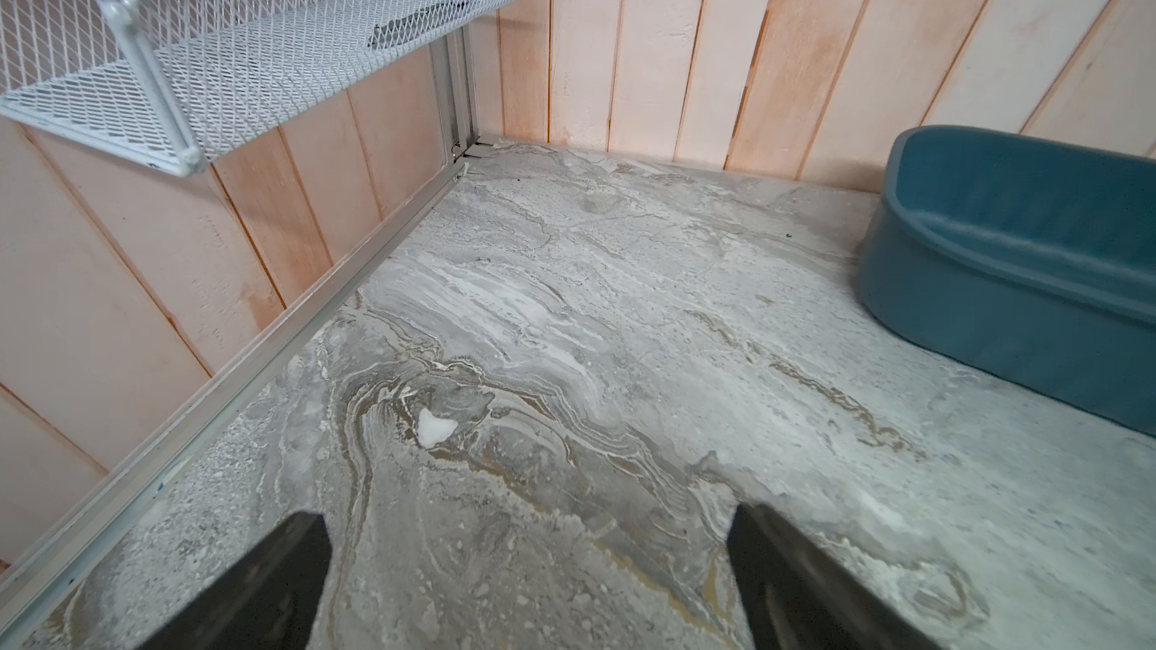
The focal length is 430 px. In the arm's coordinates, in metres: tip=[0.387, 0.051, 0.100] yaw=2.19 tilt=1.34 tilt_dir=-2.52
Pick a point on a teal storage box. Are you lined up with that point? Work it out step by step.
Teal storage box: pixel (1008, 267)
Going straight down, the gripper lands at: (535, 640)
Gap right in the picture ≈ 0.222 m
Gap up in the picture ≈ 0.113 m
Picture right, in the arm's axes = (cos(yaw), sin(yaw)) = (cos(2.19), sin(2.19)) = (-0.580, 0.814)
Picture up, in the arm's axes = (-sin(yaw), cos(yaw)) = (-0.814, -0.580)
Move = gap right × picture right + gap up × picture up = 0.222 × (-0.580, 0.814) + 0.113 × (-0.814, -0.580) = (-0.221, 0.115) m
Target = tip + move = (0.387, 0.051) + (-0.221, 0.115) = (0.166, 0.166) m
Length of the move = √((-0.221)² + 0.115²) = 0.249 m
Lined up (within 0.02 m)? 0.249 ≥ 0.02, so no
